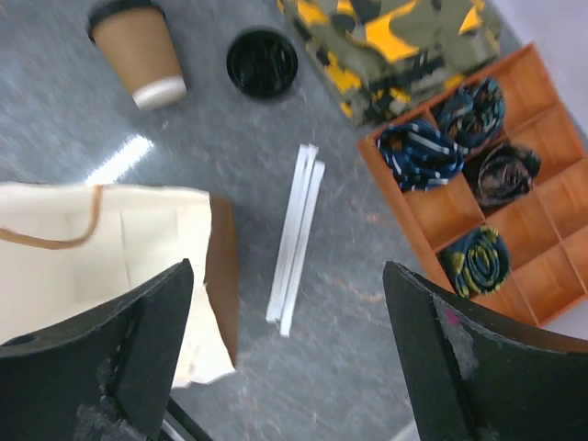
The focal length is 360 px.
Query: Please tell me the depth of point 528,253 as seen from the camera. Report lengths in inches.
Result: Roughly 19.8 in
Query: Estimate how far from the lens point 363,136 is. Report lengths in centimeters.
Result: Roughly 49.5 cm
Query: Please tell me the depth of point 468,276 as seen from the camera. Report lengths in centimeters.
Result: Roughly 46.1 cm
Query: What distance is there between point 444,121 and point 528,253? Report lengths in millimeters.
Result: Roughly 229 mm
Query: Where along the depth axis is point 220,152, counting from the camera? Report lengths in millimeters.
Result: Roughly 474 mm
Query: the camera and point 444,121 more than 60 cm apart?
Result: No
